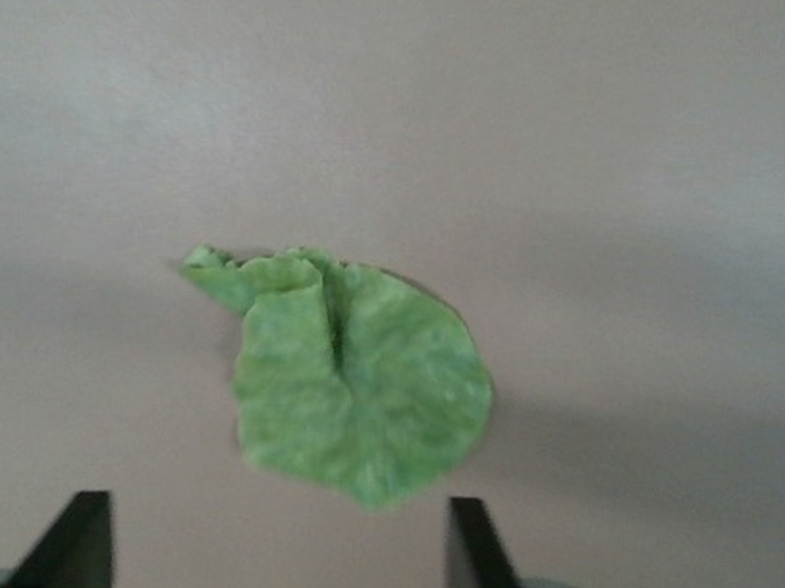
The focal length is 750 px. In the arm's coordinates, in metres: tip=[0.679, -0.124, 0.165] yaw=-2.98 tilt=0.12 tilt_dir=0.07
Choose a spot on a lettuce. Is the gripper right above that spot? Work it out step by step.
Lettuce: at (357, 392)
Going straight down, the gripper lands at: (349, 377)
Gap right in the image ≈ 0.003 m
Gap up in the image ≈ -0.007 m
Image right, in the arm's axes = (cos(yaw), sin(yaw)) = (cos(-2.98), sin(-2.98)) = (-0.987, -0.161)
Image up, in the arm's axes = (-sin(yaw), cos(yaw)) = (0.161, -0.987)
Move = gap right × image right + gap up × image up = 0.003 × (-0.987, -0.161) + (-0.007) × (0.161, -0.987) = (-0.004, 0.006) m
Goal = tip + move = (0.679, -0.124) + (-0.004, 0.006) = (0.675, -0.118) m
Length of the move = √((-0.004)² + 0.006²) = 0.007 m
Lined up (within 0.02 m)? 0.007 < 0.02, so yes
